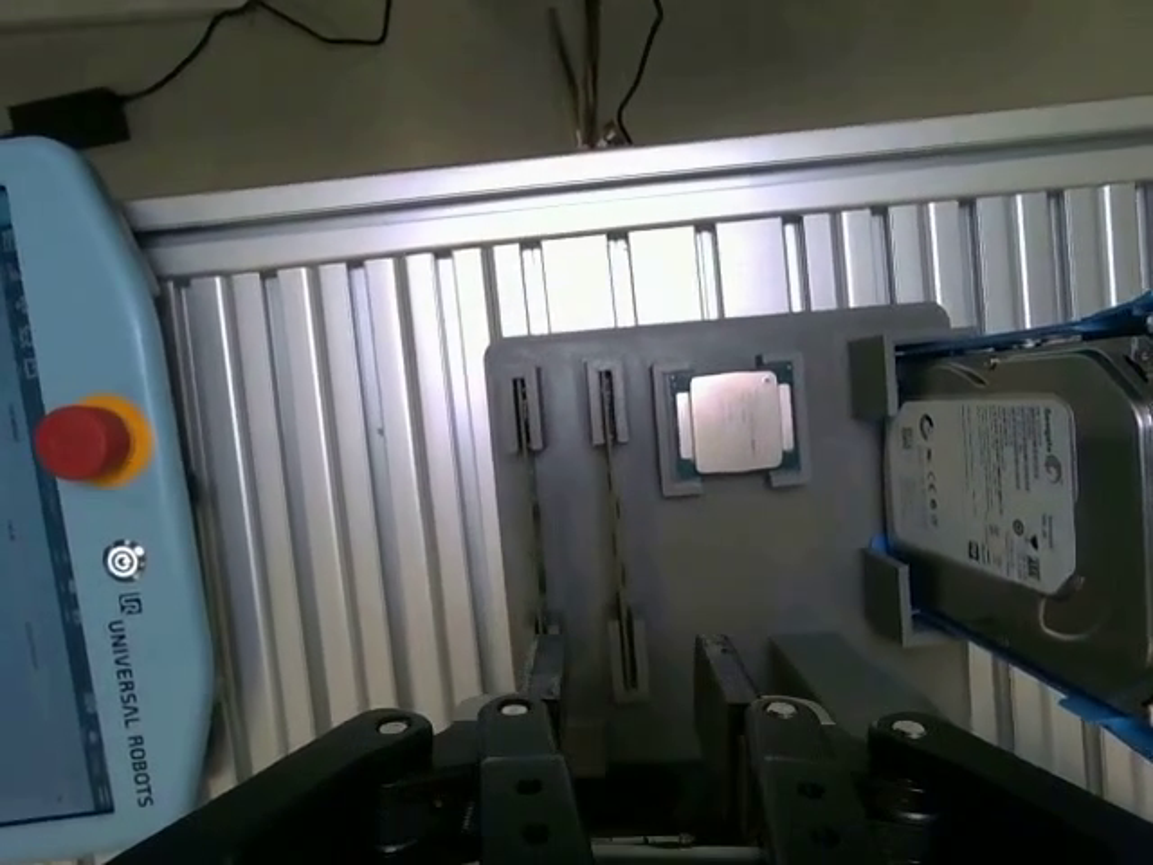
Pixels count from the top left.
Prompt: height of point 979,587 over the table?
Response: Measured up from the table, point 979,587 is at 78 mm.

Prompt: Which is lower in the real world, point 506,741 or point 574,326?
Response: The one that's lower is point 574,326.

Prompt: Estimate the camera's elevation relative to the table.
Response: The lens's height over the table is 322 mm.

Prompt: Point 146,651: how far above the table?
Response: Point 146,651 is 39 mm above the table.

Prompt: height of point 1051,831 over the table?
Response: Measured up from the table, point 1051,831 is at 245 mm.

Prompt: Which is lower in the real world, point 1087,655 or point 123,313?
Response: Of point 1087,655 and point 123,313, point 123,313 is lower.

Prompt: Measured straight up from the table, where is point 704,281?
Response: Measured up from the table, point 704,281 is at 0 mm.

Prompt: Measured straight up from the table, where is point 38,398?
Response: Relative to the table, the height of point 38,398 is 38 mm.

